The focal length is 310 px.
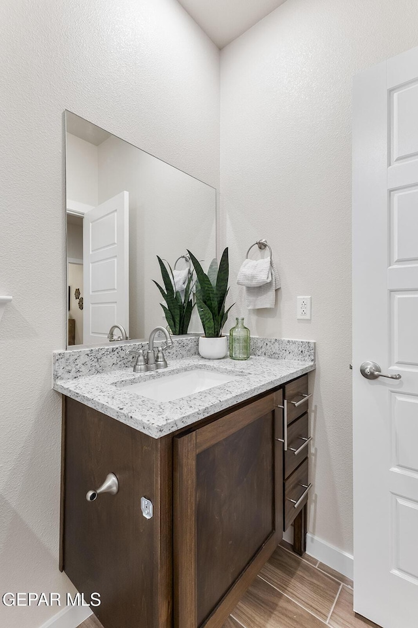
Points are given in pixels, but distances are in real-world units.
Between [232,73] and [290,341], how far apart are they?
159 cm

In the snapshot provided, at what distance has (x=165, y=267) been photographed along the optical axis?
1.55 metres

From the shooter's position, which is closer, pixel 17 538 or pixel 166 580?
pixel 166 580

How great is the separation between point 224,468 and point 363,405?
60 cm

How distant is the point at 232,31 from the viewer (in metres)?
1.76

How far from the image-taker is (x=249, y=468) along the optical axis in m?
1.03

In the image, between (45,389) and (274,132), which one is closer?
(45,389)

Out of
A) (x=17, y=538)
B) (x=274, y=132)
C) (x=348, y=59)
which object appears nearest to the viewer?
(x=17, y=538)

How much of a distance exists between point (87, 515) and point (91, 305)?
729 millimetres

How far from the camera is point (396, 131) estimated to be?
109 centimetres

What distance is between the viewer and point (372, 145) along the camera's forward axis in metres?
1.13

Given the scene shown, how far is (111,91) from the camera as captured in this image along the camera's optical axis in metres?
1.29

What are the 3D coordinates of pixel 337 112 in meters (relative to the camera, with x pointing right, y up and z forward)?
(0.58, 0.90, 1.40)

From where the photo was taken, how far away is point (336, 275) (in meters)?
1.40

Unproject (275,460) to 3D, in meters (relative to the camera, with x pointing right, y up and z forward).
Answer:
(0.25, -0.55, 1.17)

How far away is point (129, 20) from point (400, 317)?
5.44 ft

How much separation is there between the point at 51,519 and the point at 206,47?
2430mm

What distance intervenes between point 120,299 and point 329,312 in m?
0.94

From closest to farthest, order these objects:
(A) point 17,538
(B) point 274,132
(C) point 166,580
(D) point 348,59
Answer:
1. (C) point 166,580
2. (A) point 17,538
3. (D) point 348,59
4. (B) point 274,132

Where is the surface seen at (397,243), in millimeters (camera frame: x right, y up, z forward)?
(660, 246, 1088)

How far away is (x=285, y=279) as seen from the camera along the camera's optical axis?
1.57m

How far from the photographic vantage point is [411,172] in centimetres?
105
